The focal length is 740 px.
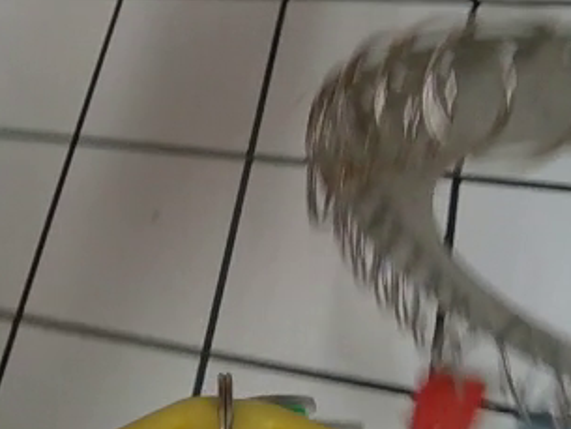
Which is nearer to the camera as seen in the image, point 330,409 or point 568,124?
point 568,124

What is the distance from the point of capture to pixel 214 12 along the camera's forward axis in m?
0.410

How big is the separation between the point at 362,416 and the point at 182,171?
0.484ft

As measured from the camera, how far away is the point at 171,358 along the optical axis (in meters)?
0.342

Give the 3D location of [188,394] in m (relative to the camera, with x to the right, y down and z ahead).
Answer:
(-0.044, 0.080, 0.335)

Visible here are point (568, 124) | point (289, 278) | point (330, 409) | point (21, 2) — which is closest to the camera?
point (568, 124)

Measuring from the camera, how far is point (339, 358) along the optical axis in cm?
32.9

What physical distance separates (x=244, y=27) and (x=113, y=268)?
150mm

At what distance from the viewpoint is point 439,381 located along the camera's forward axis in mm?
319

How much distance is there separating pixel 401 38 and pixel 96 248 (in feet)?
0.621

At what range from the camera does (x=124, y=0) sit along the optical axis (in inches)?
16.73

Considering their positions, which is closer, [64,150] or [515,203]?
[515,203]

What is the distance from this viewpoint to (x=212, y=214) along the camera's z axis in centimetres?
36.5

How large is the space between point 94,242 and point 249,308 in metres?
0.089

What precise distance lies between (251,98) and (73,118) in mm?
101

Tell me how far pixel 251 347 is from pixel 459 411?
0.091 meters

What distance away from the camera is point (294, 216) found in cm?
35.7

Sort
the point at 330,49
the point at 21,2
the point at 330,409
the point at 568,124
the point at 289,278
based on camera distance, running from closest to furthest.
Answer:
1. the point at 568,124
2. the point at 330,409
3. the point at 289,278
4. the point at 330,49
5. the point at 21,2

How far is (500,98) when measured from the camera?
11.2 centimetres

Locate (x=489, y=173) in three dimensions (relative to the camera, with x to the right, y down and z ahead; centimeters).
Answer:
(9.3, -1.9, 34.8)

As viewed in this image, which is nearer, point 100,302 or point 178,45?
point 100,302

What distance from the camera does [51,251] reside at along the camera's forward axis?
37.3 centimetres

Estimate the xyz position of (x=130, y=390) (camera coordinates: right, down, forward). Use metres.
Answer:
(-0.072, 0.081, 0.340)
